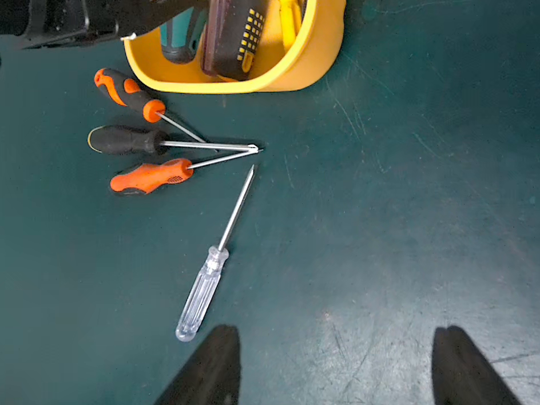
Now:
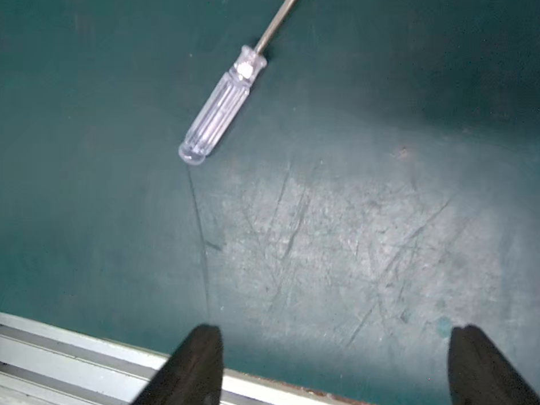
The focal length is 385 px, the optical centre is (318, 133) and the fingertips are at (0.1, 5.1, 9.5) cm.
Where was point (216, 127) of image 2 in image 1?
[199, 309]
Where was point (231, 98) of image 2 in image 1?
[207, 286]
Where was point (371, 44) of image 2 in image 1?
[293, 233]
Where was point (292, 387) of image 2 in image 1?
out of view
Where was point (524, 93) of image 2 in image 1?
[398, 259]
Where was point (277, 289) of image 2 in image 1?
out of view
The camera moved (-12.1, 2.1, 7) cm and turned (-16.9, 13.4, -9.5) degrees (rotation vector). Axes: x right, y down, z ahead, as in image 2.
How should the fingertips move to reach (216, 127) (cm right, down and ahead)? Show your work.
Match in image 1: (199, 309)
Lens distortion: small
Without the rotation = (199, 309) rotated by (16.9, -13.4, 9.5) degrees = (85, 167)
Disparity in x = 85 - 216 = -131 px
Pixels from centre = 85 - 318 = -233 px
Depth = (focal length · move right - pixels from centre · move ahead) / disparity = (385 · (-12.1) - (-233) · 7) / (-131) = (-4658.5 - (-1631)) / (-131) = -3027.5 / (-131) = 23.1 cm
Right of the camera = (x - centre x) · depth / focal length = (216 - 318) · 23.1 / 385 = -6.1 cm
Down from the camera = (y - centre y) · depth / focal length = (127 - 133) · 23.1 / 385 = -0.4 cm
From the fingertips = (right, down, depth) - fingertips = (-6.1, -0.4, 23.1) - (0.1, 5.1, 9.5) = (-6.2, -5.5, 13.6) cm
Would the fingertips close on that exact spot? no
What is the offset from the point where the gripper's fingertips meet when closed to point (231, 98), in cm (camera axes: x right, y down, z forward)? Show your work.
Match in image 1: (207, 286)
Lens distortion: small
Without the rotation = (207, 286) rotated by (16.9, -13.4, 9.5) degrees = (95, 146)
Disparity in x = 95 - 231 = -136 px
Pixels from centre = 95 - 318 = -223 px
Depth = (focal length · move right - pixels from centre · move ahead) / disparity = (385 · (-12.1) - (-223) · 7) / (-136) = (-4658.5 - (-1561)) / (-136) = -3097.5 / (-136) = 22.8 cm
Right of the camera ≈ -5.1 cm
Down from the camera ≈ -1.9 cm
From the fingertips = (right, down, depth) - fingertips = (-5.1, -1.9, 22.8) - (0.1, 5.1, 9.5) = (-5.2, -7.0, 13.3) cm
Would the fingertips close on that exact spot? no
